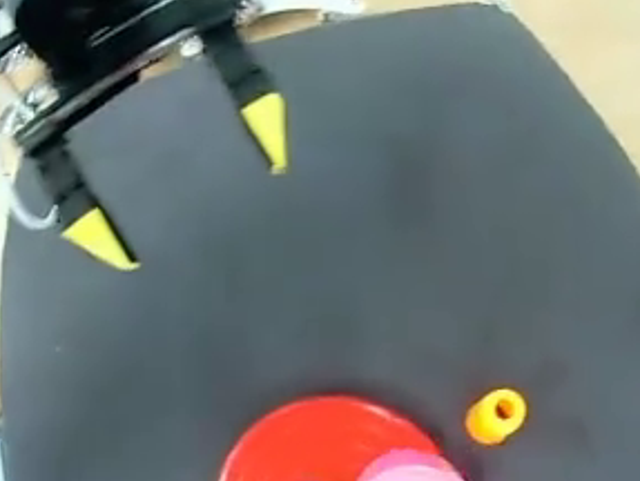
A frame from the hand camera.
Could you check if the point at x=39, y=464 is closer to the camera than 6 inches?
nope
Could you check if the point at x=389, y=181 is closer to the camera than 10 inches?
nope
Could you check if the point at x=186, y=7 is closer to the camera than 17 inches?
yep
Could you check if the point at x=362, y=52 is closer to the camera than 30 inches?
yep
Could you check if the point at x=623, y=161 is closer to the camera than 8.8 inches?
nope
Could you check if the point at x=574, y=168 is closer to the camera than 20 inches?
yep
